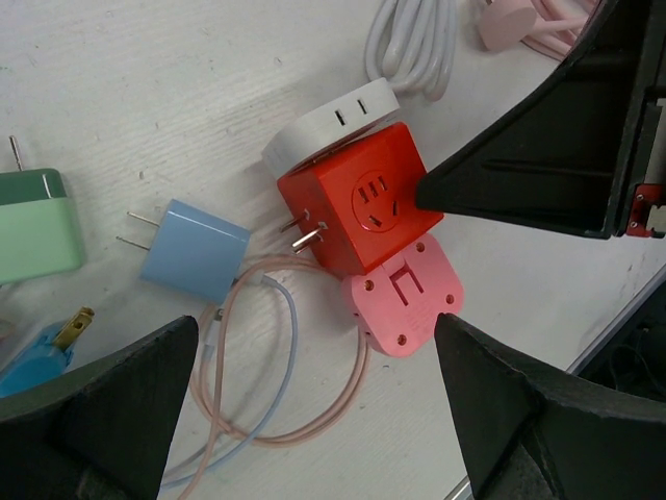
Treated as a south-up map, would the white plug at column 348, row 117 lie to the north of the pink plug at column 396, row 302? Answer: No
Which way should the camera turn, right or left, for the green charger at column 40, row 233 to leave the frame before whatever is at the centre of the current view does? Answer: Right
If the image were displayed upside down on a monitor, which of the white plug at column 348, row 117 or the red cube socket would a viewer see further up the screen? Answer: The red cube socket
Suppose the picture is drawn on a screen starting at its top row. Which shows up first, the pink plug at column 396, row 302 or the red cube socket? Answer: The red cube socket
Taking horizontal pixel position as a number rising toward the right, does the white plug at column 348, row 117 score higher than the blue charger at column 198, row 249? Answer: Yes
If you traced a finger across the picture starting from its right side, would it hit the pink plug at column 396, row 302 after the blue charger at column 198, row 249? Answer: No
